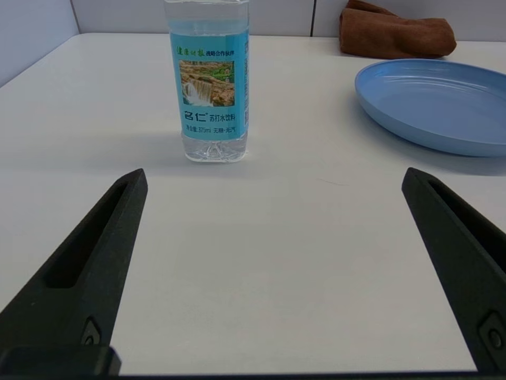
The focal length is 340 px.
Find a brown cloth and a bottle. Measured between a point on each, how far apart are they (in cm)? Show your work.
Brown cloth: pixel (386, 36), depth ≈ 50.1 cm
Bottle: pixel (207, 22), depth ≈ 22.5 cm
Gap in the image plane ≈ 25.7 cm
Depth gap = 50.1 − 22.5 = 27.6 cm
Distance = √(gap in the image plane² + depth gap²) = √(25.7² + 27.6²) = 37.7 cm
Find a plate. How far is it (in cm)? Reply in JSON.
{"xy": [460, 108], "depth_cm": 38.4}
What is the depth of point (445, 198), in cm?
10.3
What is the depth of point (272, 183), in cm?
28.2
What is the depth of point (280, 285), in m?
0.208
